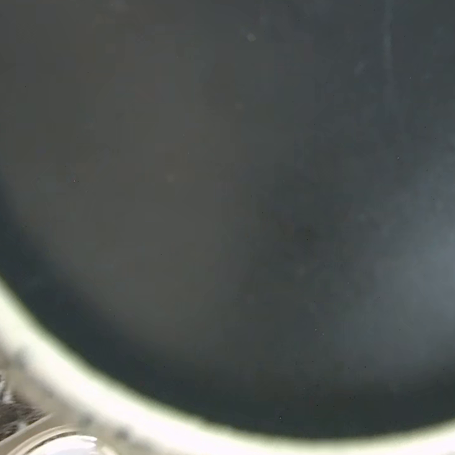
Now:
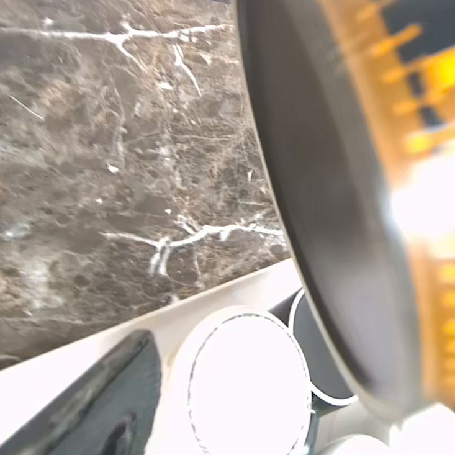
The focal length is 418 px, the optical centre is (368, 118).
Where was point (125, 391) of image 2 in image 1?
moved
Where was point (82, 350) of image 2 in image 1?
out of view
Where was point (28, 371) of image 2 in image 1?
out of view
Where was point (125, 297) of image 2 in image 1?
out of view
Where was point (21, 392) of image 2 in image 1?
out of view
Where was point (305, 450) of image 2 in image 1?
out of view
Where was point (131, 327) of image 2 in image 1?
out of view
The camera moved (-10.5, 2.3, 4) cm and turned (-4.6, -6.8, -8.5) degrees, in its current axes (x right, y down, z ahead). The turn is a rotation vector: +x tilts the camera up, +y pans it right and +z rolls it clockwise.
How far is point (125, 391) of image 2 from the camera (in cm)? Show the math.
Match in image 1: it moved, so can't triangulate
Estimated depth ~ 8.0 cm
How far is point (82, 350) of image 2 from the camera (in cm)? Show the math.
Match in image 1: out of view, so can't triangulate
Estimated depth ~ 27.0 cm
